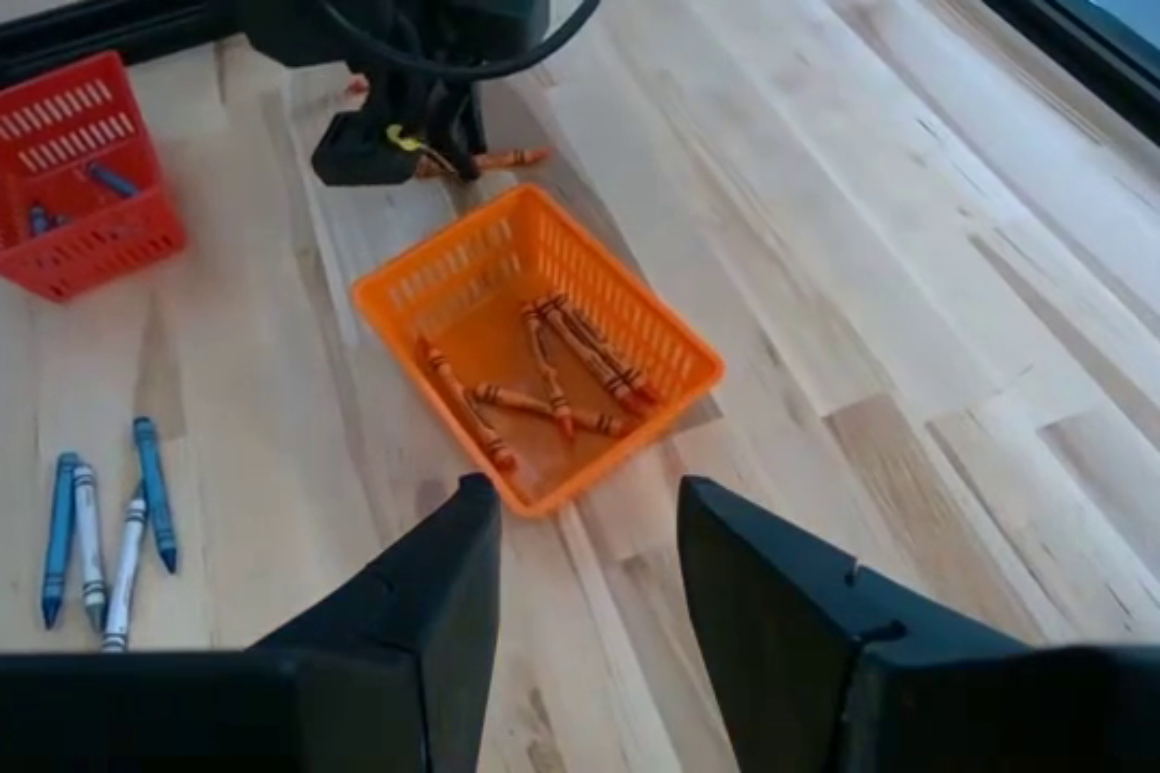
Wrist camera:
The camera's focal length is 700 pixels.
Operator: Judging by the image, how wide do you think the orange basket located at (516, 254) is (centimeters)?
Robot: 12
